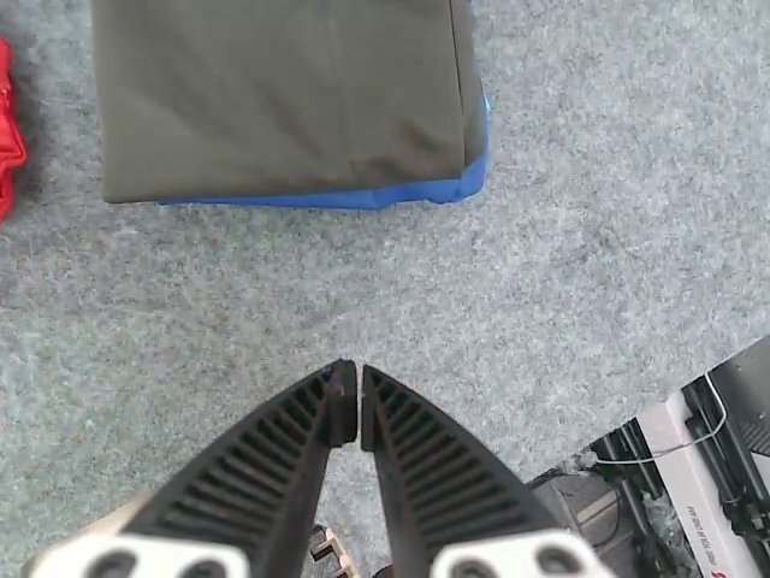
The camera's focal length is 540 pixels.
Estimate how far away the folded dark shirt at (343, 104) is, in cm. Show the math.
Actual size ≈ 15.1 cm
Endpoints: (99, 104), (487, 104)
Size in the image = 487 − 99 = 388 px
Depth = focal length × actual size / size in the image = 540 × 15.1 / 388 = 21.0 cm
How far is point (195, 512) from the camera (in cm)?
8.3
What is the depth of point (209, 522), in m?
0.082
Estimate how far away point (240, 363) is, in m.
0.263
